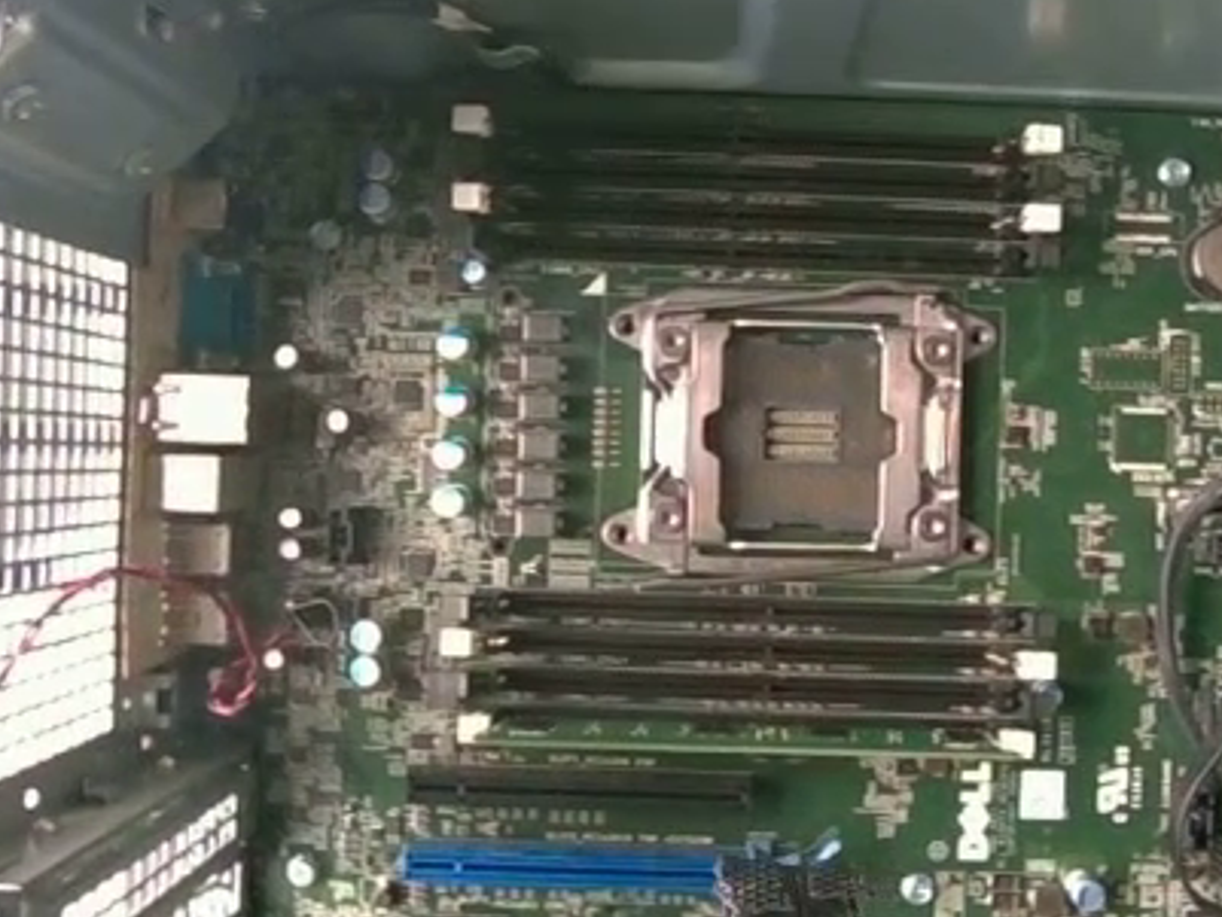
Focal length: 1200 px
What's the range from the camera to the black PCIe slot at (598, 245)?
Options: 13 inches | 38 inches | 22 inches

13 inches

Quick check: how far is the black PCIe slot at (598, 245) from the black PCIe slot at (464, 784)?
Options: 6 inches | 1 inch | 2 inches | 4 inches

6 inches

